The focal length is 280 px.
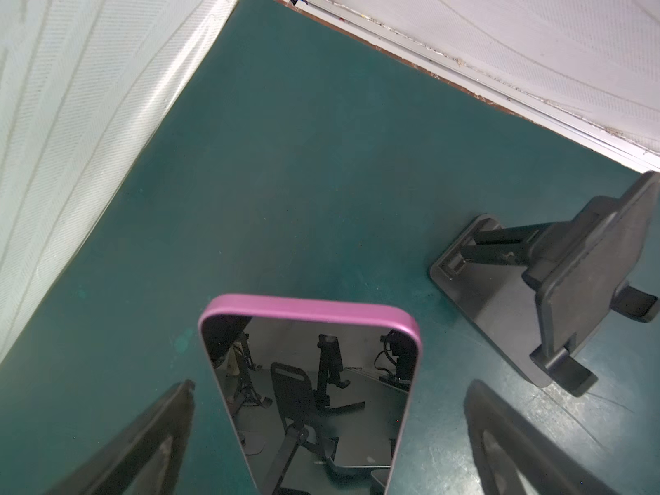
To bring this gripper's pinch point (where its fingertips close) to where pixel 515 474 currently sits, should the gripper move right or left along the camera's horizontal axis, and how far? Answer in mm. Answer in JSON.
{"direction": "right", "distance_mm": 48}

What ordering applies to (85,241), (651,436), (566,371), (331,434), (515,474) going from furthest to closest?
(85,241), (651,436), (566,371), (331,434), (515,474)

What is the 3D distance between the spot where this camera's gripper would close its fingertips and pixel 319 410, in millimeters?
14

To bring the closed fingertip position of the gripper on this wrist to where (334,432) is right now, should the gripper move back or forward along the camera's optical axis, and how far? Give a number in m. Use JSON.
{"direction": "forward", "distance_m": 0.018}

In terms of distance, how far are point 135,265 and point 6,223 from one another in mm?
91

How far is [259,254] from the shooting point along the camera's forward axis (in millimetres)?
248

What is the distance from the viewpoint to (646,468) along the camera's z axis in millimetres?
202

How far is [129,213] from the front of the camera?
265mm

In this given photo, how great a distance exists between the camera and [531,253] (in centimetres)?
13.0

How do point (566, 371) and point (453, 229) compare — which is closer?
point (566, 371)

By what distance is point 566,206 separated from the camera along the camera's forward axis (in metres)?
0.227

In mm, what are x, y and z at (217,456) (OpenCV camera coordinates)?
(-91, 158, 231)

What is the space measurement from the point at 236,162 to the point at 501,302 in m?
0.253

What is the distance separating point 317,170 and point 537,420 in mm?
253

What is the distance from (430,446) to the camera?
217mm

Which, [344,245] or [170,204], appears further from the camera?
[170,204]

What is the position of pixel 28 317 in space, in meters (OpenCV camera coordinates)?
(-0.282, 0.061, 0.263)

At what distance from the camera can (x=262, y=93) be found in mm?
267

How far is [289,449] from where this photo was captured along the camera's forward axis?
0.411 feet

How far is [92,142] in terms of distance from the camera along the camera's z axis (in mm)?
245

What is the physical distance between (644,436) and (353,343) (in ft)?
0.883

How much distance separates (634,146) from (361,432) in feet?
1.219

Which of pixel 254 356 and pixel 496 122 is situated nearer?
pixel 254 356

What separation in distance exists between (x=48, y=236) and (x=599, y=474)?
1.568ft

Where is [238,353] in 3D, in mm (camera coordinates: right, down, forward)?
(-30, 33, 93)

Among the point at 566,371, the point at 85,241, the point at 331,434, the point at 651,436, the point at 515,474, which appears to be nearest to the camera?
the point at 515,474

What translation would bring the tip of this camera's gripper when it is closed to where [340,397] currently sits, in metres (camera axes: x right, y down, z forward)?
(0.005, 0.002, 0.004)
